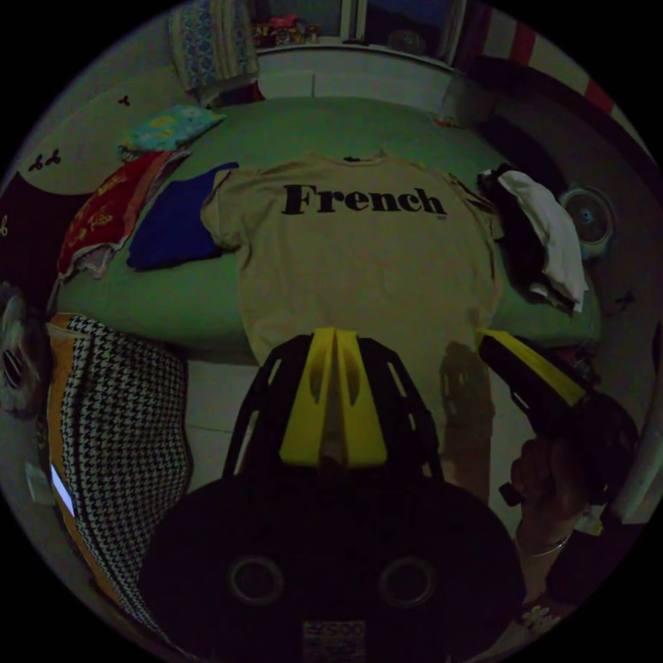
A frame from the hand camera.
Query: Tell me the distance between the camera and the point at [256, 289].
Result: 41.4 cm.
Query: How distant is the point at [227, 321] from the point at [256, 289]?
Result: 9.7 cm.
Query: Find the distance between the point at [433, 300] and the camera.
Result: 39.7 cm.
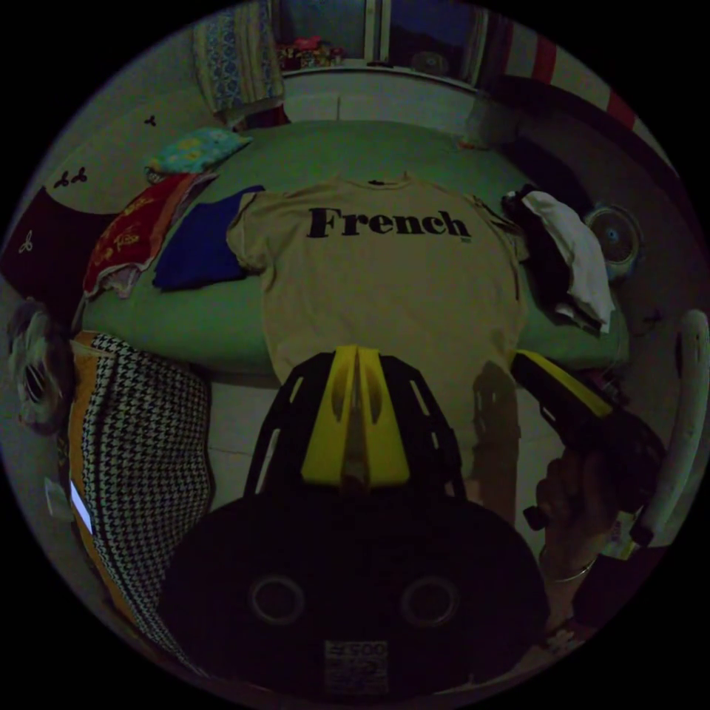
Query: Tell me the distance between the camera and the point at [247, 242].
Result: 41.3 cm.
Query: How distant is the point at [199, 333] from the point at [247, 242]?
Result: 24.6 cm.
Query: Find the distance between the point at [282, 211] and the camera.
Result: 45.3 cm.
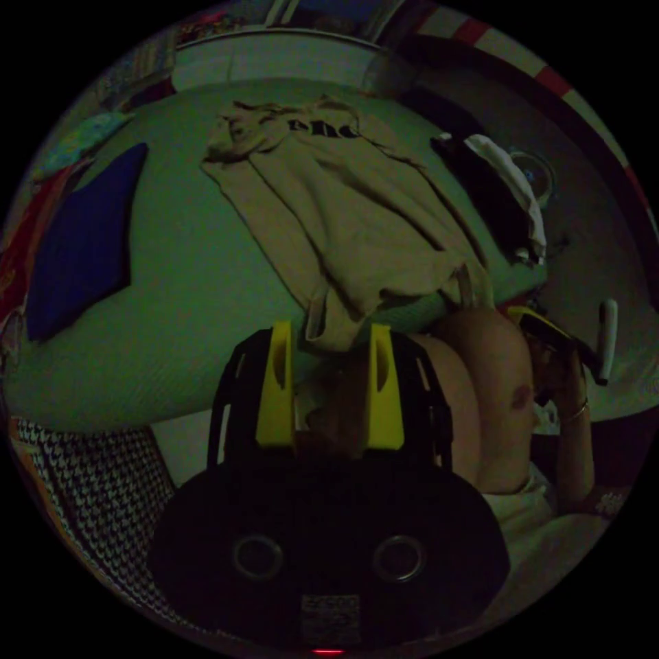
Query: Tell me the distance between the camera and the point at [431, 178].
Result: 34.0 cm.
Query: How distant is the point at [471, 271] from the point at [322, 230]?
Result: 28.6 cm.
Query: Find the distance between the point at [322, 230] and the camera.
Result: 24.7 cm.
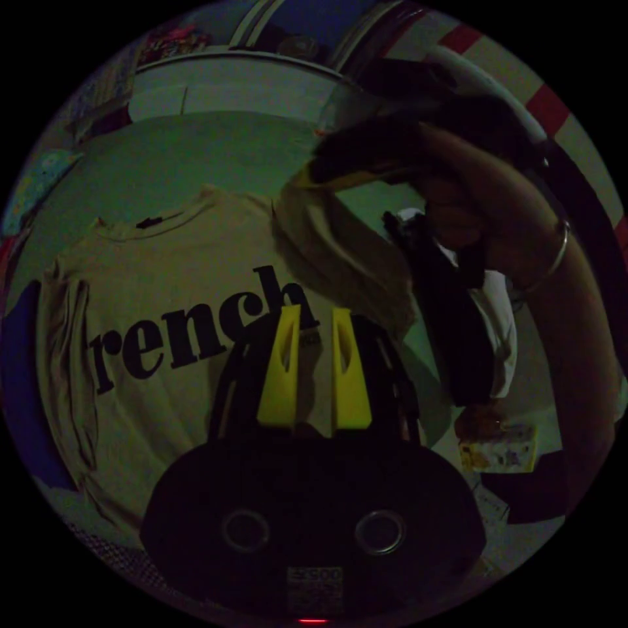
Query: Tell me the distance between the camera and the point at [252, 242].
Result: 18.8 cm.
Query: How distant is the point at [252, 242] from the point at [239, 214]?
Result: 5.5 cm.
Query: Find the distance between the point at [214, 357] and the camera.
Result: 13.4 cm.
